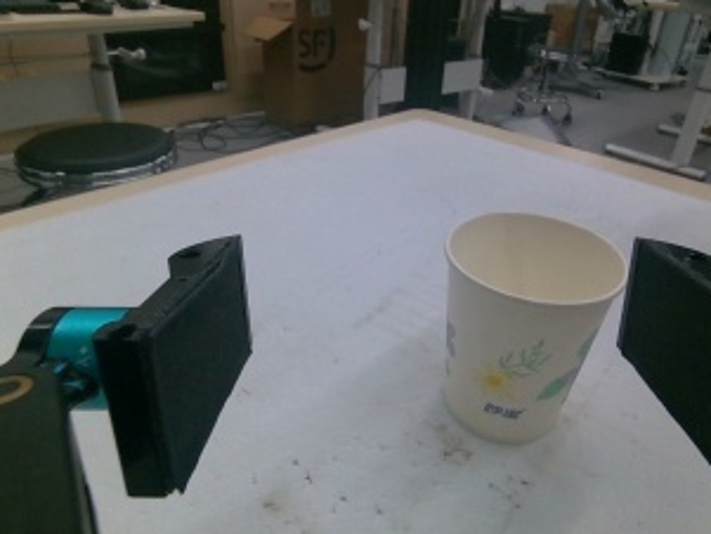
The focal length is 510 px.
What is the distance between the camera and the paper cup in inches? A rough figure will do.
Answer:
7
